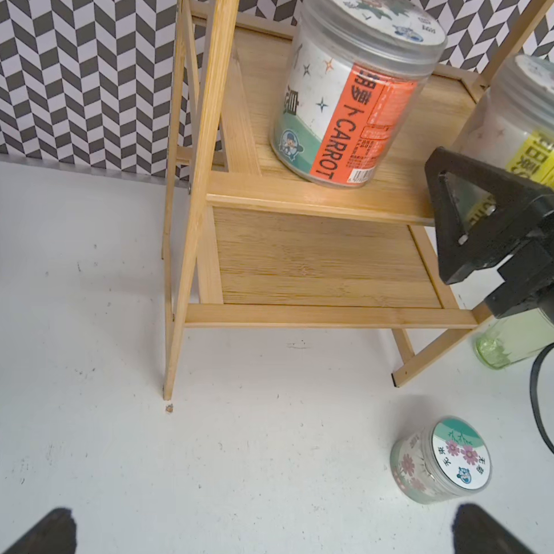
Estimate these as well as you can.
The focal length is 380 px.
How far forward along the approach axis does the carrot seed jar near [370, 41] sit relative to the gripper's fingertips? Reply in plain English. The carrot seed jar near [370, 41] lies ahead of the gripper tips, along the gripper axis, by 16.6 cm.
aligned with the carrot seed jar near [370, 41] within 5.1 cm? no
